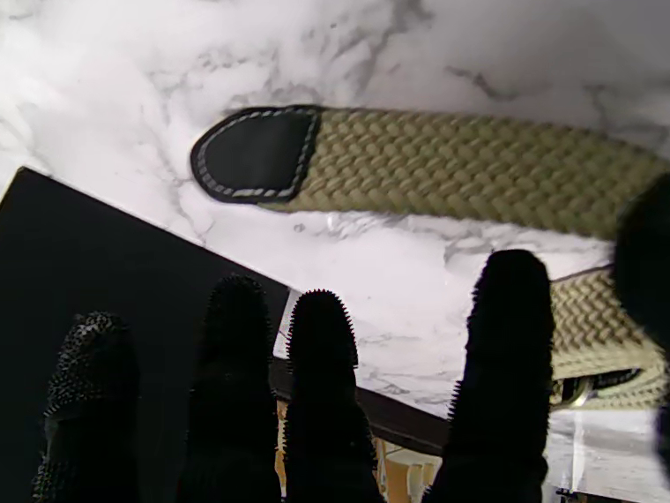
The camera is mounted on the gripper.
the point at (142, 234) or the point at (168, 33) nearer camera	point at (168, 33)
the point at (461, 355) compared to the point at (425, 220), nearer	point at (425, 220)
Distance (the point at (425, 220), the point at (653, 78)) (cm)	8
